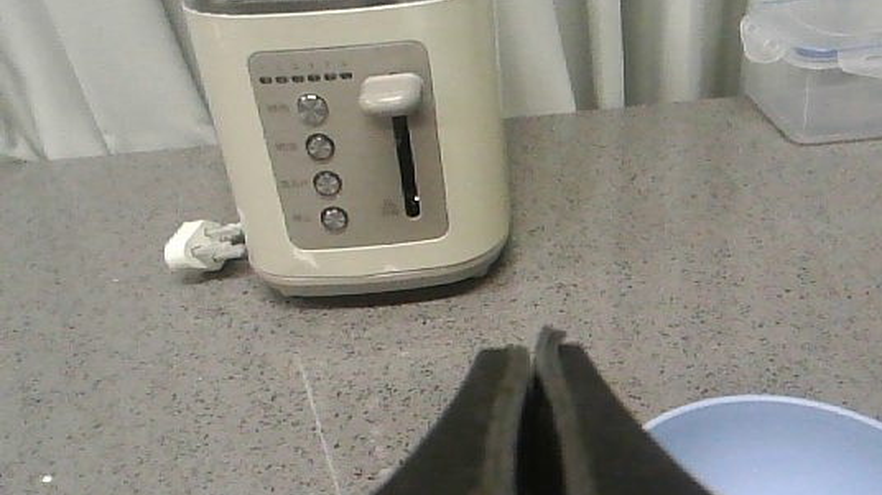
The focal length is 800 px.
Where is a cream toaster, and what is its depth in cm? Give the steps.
Position in the image: (354, 92)
Opposite edges: (212, 110), (497, 86)
Apparent size = sqrt((497 - 212)^2 + (110 - 86)^2) = 286 px
Physical size ≈ 14.0 cm
Depth = focal length * physical size / apparent size = 800 * 14.0 / 286 = 39.2 cm
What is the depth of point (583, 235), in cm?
50.9
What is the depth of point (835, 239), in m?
0.488
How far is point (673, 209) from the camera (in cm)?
53.0
